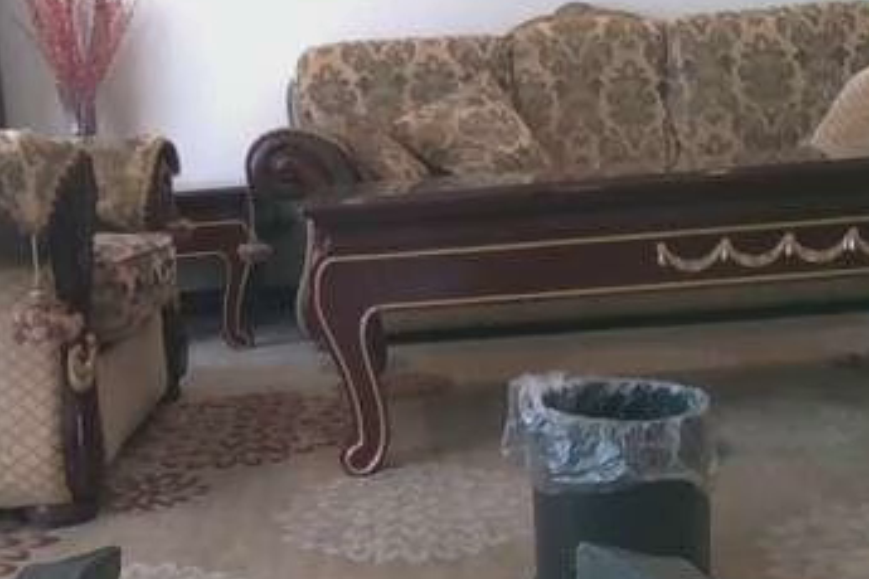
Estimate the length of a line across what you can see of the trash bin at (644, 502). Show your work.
True size ~ 20.1 cm
Edge pixels: (534, 497), (708, 506)
Apparent size = sqrt((708 - 534)**2 + (506 - 497)**2) = 174 px
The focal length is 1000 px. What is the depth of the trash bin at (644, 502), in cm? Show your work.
Distance = focal length * true size / apparent size = 1000 * 20.1 / 174 = 115.5 cm
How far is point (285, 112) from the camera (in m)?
3.774
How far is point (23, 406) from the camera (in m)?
1.636
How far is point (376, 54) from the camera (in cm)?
344.9
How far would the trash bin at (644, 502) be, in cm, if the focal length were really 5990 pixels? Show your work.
Distance = focal length * true size / apparent size = 5990 * 20.1 / 174 = 691.9 cm
